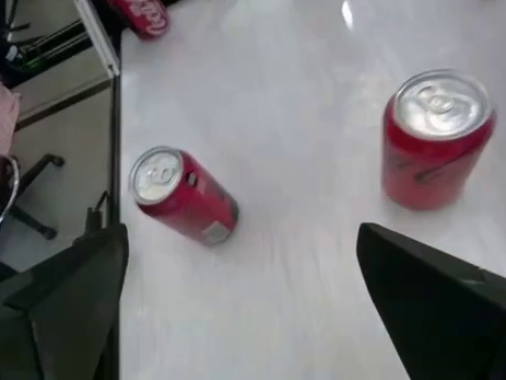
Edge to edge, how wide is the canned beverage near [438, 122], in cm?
I'd say 6.8 centimetres.
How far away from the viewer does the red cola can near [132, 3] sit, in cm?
The depth is 52.5 centimetres.
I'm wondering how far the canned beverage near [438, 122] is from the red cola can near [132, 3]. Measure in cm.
About 45.8 centimetres, straight-line.
